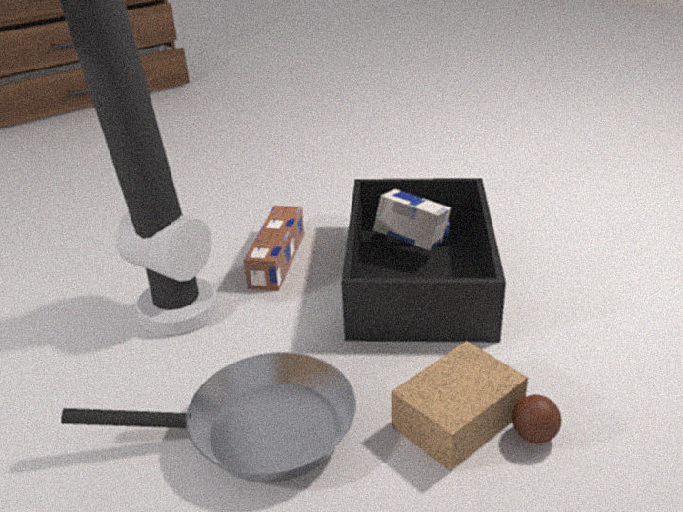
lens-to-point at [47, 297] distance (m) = 1.34
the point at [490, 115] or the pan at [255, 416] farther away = point at [490, 115]
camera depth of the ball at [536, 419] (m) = 0.93
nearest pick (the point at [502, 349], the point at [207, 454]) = point at [207, 454]
